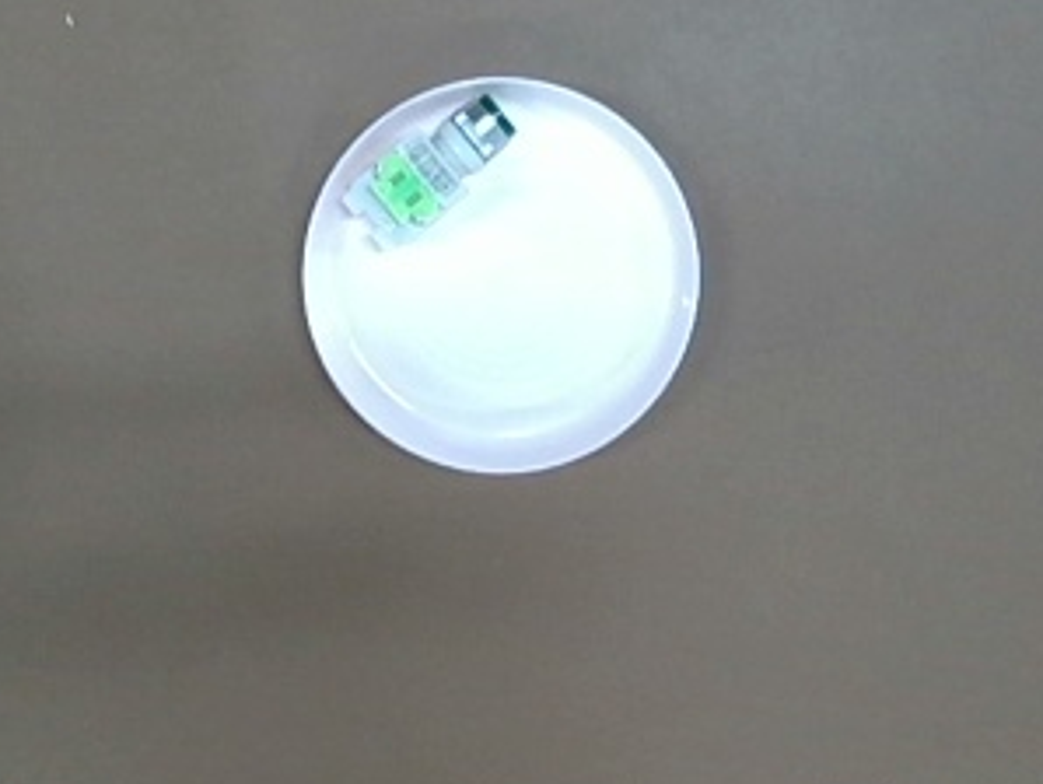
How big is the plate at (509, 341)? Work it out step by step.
Physical span ≈ 18.4 cm
Opposite edges: (502, 78), (502, 470)
Apparent span = 470 - 78 = 392 px
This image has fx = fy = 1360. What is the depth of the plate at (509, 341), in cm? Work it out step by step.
Depth = focal length × physical span / apparent span = 1360 × 18.4 / 392 = 63.8 cm
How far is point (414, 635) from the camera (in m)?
0.667
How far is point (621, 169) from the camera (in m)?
0.634
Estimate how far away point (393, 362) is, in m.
0.648
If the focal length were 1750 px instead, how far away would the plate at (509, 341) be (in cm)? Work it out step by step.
Depth = focal length × physical span / apparent span = 1750 × 18.4 / 392 = 82.1 cm
